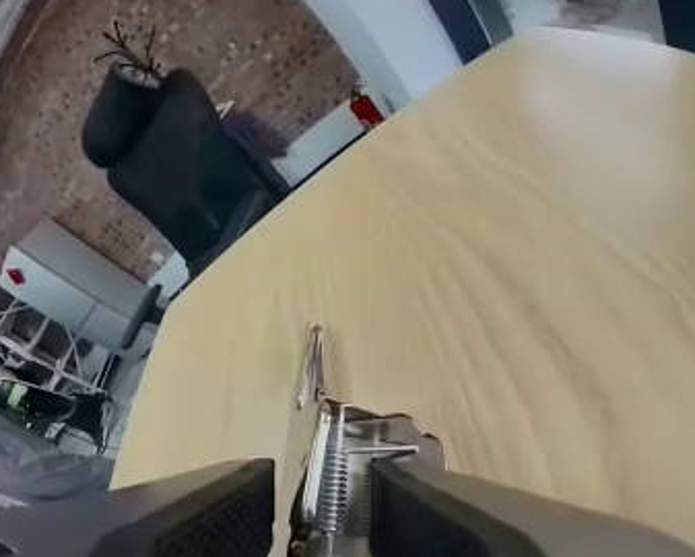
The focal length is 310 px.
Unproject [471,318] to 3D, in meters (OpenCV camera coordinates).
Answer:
(0.054, 0.017, 0.131)

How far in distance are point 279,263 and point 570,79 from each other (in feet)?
0.907

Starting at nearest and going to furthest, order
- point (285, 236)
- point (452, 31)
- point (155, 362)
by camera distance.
1. point (285, 236)
2. point (155, 362)
3. point (452, 31)

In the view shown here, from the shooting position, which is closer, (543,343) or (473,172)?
(543,343)

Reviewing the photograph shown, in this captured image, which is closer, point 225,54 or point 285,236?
point 285,236

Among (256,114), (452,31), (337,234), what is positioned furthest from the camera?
(256,114)

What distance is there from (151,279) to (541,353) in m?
3.397

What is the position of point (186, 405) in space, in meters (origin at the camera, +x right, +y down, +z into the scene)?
(-0.141, 0.111, 0.240)

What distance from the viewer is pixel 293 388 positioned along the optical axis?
0.170 m

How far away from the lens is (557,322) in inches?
4.20

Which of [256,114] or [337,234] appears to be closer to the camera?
[337,234]

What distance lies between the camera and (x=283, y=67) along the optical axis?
1.973m

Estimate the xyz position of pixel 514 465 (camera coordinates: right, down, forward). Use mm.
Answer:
(56, 60, 86)

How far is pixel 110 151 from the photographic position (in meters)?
0.772

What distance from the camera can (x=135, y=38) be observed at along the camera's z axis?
5.292 ft

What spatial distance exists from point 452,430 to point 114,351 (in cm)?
350.1

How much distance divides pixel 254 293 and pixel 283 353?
0.096m

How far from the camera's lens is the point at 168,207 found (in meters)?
0.909

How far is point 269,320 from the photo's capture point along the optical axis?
23.3 cm

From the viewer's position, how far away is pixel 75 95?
170.0 cm

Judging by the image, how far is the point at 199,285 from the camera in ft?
1.342

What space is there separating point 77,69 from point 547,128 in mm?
2899

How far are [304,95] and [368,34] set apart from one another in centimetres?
120.5
